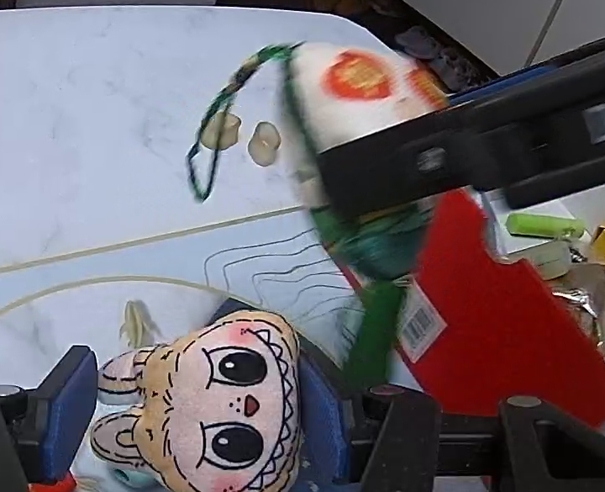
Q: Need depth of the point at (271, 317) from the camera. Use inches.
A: 6.1 inches
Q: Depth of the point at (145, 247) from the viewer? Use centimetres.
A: 37.1 centimetres
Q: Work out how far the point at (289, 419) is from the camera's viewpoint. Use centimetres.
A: 13.5 centimetres
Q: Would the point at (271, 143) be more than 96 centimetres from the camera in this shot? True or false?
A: false
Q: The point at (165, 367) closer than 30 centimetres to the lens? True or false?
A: true
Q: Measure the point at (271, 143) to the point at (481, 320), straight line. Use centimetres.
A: 21.8 centimetres
